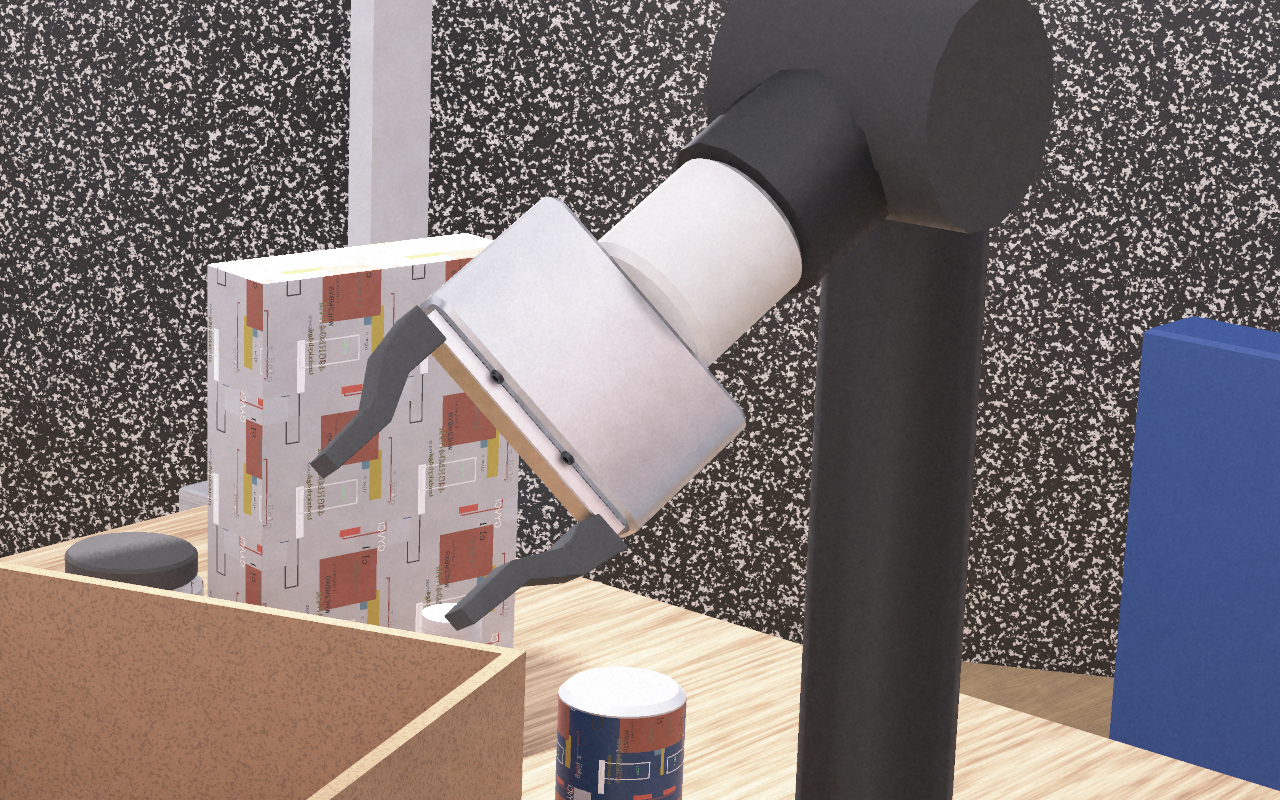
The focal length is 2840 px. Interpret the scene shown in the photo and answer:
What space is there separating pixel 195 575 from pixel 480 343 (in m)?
0.75

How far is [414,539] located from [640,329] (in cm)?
70.2

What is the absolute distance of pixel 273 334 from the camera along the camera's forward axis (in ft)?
4.93

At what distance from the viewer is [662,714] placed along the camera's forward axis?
1.44 m

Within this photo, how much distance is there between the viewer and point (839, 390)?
42.73 inches

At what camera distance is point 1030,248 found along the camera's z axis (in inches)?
166.13

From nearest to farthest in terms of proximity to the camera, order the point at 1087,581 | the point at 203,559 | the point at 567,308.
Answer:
the point at 567,308
the point at 203,559
the point at 1087,581

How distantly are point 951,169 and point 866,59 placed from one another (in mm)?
46

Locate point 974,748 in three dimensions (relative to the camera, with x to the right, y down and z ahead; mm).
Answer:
(204, 212, 1730)

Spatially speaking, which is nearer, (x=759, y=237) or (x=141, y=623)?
(x=759, y=237)

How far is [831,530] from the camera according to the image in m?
1.10

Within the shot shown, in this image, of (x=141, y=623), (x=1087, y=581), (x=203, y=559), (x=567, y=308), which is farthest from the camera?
(x=1087, y=581)

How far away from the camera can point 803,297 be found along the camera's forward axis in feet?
14.14

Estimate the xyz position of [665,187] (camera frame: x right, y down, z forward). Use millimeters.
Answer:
(8, -70, 931)

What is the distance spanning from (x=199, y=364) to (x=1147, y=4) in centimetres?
158.8

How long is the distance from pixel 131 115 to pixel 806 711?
11.460 ft

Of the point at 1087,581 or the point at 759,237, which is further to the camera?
the point at 1087,581

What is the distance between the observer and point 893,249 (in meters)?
1.06

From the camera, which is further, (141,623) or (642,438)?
(141,623)

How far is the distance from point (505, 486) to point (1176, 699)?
0.93m

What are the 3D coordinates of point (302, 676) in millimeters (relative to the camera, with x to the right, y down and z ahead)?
(-167, 137, 1406)

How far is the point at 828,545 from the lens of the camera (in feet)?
3.62

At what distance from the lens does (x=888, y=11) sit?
93.7 centimetres
